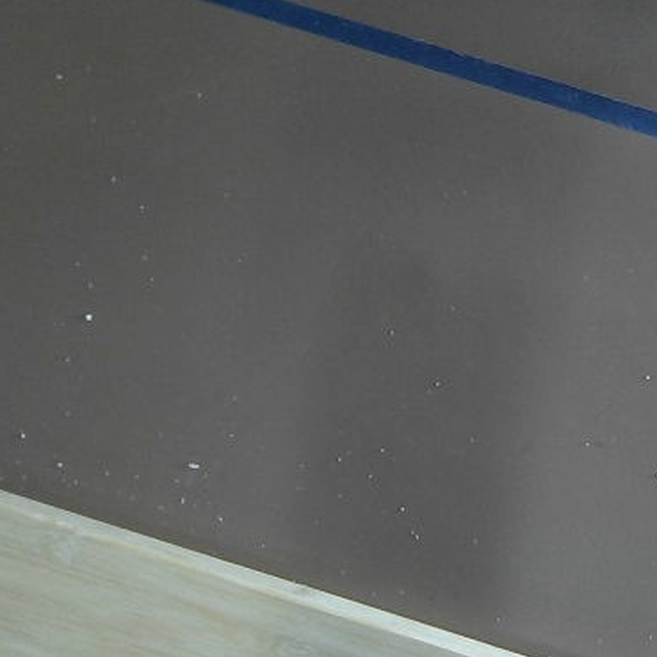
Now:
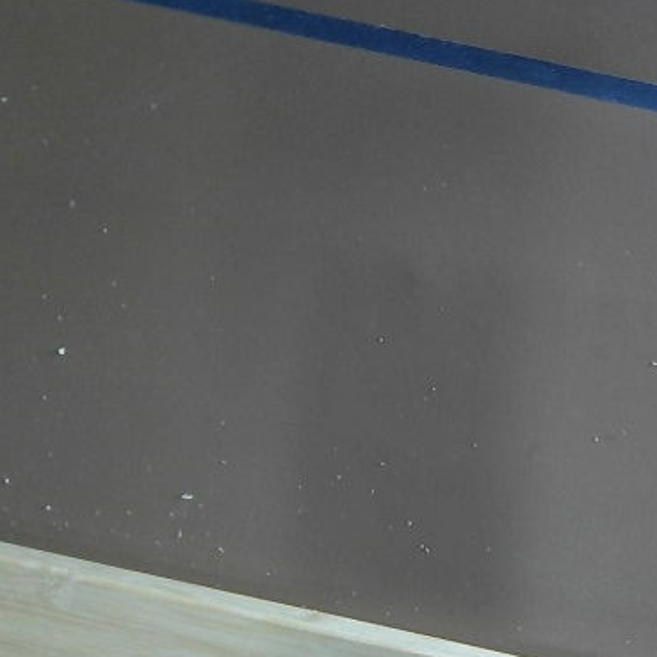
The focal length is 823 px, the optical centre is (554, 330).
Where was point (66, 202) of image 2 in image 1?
[108, 177]
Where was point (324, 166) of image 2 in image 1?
[354, 165]
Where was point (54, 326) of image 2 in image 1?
[83, 293]
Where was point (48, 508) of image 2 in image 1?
[60, 465]
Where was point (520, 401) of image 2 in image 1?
[518, 402]
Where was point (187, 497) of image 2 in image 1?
[194, 466]
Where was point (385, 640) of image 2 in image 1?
[369, 618]
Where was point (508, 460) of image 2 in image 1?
[501, 457]
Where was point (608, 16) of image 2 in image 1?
[631, 49]
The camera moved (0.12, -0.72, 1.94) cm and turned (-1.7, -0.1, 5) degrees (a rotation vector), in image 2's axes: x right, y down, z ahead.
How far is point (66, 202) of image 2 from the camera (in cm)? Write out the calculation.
Match in image 1: (108, 177)
Lens distortion: small
Corrected for the turn = (108, 177) rotated by (1.7, 0.1, -5) degrees = (95, 191)
Shift in x = 95 − 66 = 29 px
Pixels from centre = 95 − 554 = -459 px
Depth = (focal length × move right − pixels from centre × move ahead) ÷ shift = (823 × 0.12 − (-459) × 1.94) ÷ 29 = (98.76 − (-890.46)) ÷ 29 = 989.22 ÷ 29 = 34.1 cm
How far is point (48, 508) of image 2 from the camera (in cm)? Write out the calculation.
Match in image 1: (60, 465)
Lens distortion: small
Corrected for the turn = (60, 465) rotated by (1.7, 0.1, -5) degrees = (77, 482)
Shift in x = 77 − 48 = 29 px
Pixels from centre = 77 − 554 = -477 px
Depth = (focal length × move right − pixels from centre × move ahead) ÷ shift = (823 × 0.12 − (-477) × 1.94) ÷ 29 = (98.76 − (-925.38)) ÷ 29 = 1024.14 ÷ 29 = 35.3 cm
